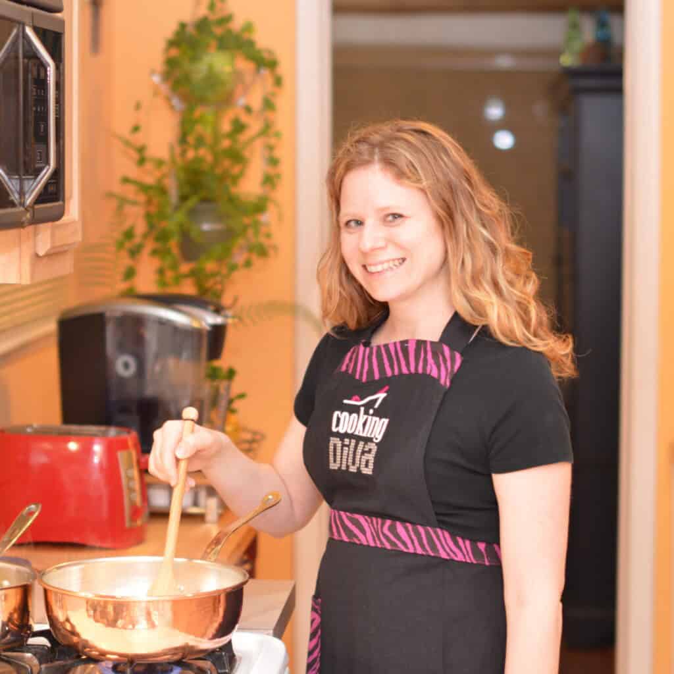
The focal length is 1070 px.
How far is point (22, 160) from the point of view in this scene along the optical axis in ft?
4.60

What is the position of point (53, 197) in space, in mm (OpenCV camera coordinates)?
(-411, -202, 1557)

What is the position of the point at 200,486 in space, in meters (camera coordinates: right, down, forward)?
(-0.29, 0.32, 2.29)

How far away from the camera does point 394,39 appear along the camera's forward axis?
188 inches

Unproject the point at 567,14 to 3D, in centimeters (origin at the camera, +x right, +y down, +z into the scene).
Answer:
(98, -137, 458)

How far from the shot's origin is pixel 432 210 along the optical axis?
1495 millimetres

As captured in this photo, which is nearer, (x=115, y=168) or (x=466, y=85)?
(x=115, y=168)

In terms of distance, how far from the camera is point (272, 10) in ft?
9.96

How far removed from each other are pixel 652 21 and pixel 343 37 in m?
2.06

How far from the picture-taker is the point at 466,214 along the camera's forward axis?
1.51 meters

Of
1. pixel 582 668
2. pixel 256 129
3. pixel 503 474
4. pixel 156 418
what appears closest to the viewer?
pixel 503 474

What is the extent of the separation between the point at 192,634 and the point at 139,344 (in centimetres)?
112

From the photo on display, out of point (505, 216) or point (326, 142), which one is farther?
point (326, 142)

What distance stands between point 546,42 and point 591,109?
960mm

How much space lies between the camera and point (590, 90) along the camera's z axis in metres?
3.87

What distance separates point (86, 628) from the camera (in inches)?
46.8

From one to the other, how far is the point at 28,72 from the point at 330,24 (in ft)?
5.87

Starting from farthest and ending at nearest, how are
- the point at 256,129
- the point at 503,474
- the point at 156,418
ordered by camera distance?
the point at 256,129 > the point at 156,418 > the point at 503,474

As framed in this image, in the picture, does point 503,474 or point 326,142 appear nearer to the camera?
point 503,474

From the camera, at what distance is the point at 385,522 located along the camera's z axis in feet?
4.79

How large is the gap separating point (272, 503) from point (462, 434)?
27 cm

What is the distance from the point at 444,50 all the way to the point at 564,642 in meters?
2.57

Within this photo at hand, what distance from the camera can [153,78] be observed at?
3.02m
